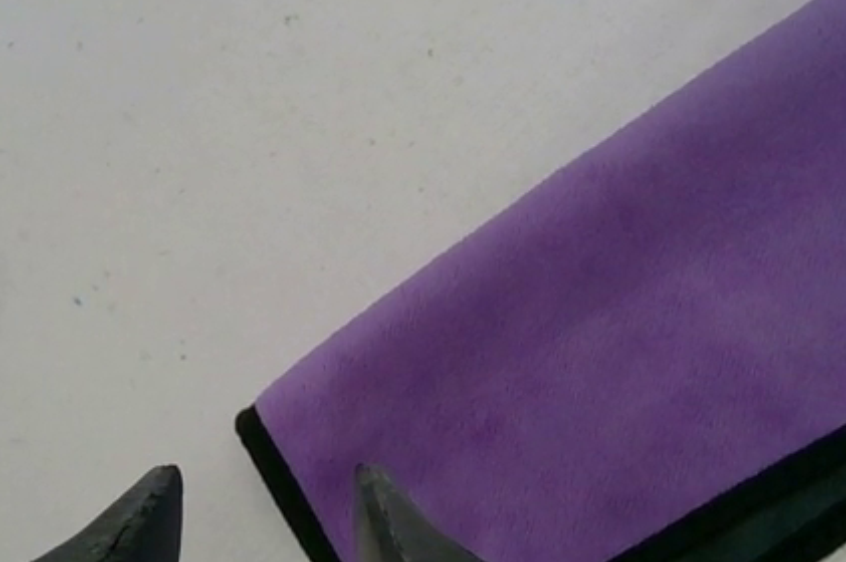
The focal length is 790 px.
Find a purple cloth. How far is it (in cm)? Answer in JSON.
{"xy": [712, 292], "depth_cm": 26.0}
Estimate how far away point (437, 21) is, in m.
0.324
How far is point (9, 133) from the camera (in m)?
0.392
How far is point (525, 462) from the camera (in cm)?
27.0
